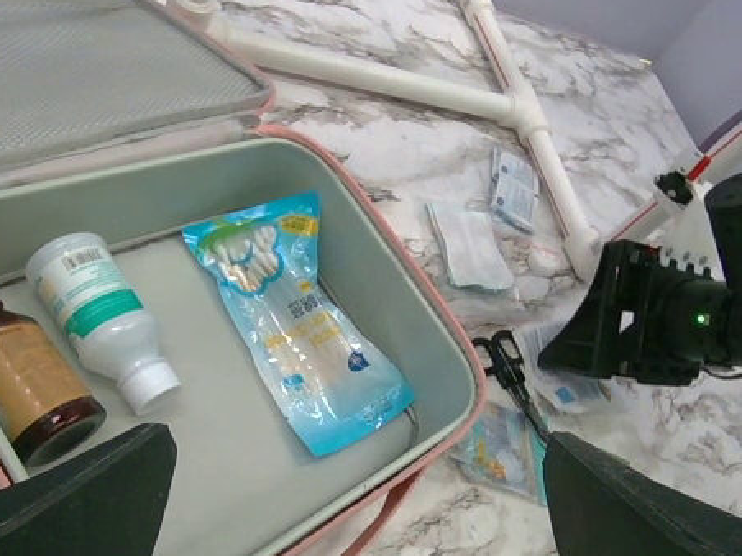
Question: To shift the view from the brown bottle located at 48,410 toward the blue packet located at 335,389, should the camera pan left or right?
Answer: right

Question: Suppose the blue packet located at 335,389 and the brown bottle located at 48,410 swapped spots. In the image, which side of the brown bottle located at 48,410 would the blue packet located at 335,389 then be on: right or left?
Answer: left

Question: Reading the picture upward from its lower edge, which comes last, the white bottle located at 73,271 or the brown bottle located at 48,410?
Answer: the white bottle

